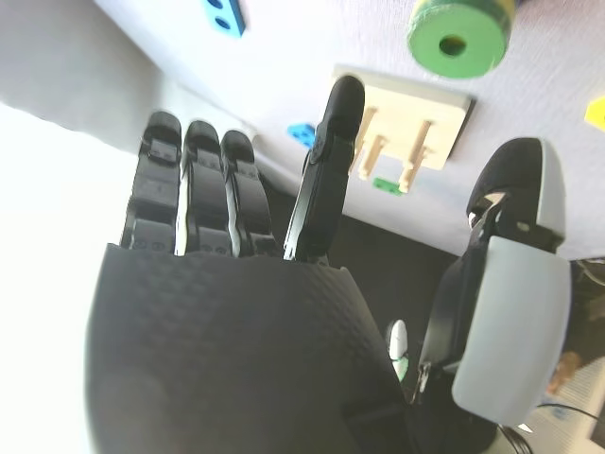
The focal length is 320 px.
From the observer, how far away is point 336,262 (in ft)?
3.035

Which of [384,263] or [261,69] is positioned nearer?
[261,69]

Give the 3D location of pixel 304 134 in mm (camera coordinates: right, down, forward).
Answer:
(-9, -146, 400)

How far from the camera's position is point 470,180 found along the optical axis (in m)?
0.363

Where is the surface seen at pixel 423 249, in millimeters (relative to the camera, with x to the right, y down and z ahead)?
(324, -1, 921)

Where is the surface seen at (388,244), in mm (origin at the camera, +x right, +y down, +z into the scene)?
(221, -15, 923)

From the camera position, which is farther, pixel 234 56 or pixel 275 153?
pixel 275 153

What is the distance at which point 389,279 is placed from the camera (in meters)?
0.923

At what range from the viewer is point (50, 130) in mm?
344

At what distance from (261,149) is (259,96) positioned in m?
0.226

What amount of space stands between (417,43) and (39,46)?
0.355m

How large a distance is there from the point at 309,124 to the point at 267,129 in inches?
3.64

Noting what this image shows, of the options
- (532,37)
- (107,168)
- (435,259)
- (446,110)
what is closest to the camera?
(532,37)

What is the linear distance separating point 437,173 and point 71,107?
42.8 centimetres

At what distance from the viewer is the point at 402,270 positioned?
923 mm

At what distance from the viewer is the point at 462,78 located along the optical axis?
0.510ft

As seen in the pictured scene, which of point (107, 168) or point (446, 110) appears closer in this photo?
point (446, 110)

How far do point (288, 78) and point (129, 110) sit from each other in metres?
0.237

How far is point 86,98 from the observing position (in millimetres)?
349

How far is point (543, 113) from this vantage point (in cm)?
21.0

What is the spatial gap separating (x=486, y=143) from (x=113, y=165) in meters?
0.451

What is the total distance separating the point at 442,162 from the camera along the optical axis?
12.46 inches

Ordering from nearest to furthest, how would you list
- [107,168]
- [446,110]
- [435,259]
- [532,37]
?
[532,37], [446,110], [107,168], [435,259]
